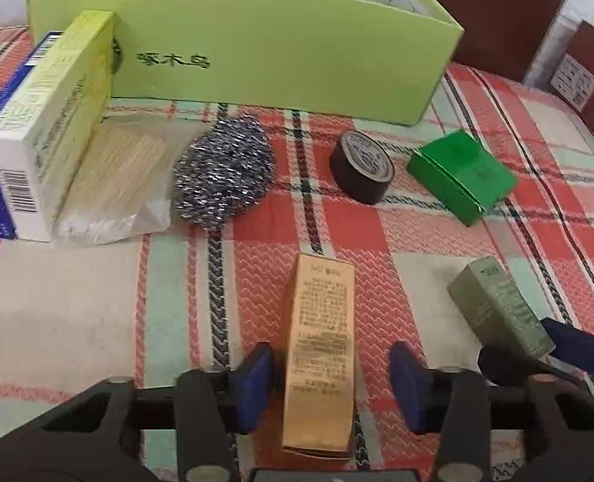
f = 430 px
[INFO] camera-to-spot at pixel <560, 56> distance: 45 centimetres.
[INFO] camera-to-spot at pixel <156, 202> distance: 19 centimetres.
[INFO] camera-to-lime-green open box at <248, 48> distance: 25 centimetres.
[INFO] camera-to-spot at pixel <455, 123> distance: 33 centimetres.
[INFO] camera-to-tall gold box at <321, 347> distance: 14 centimetres.
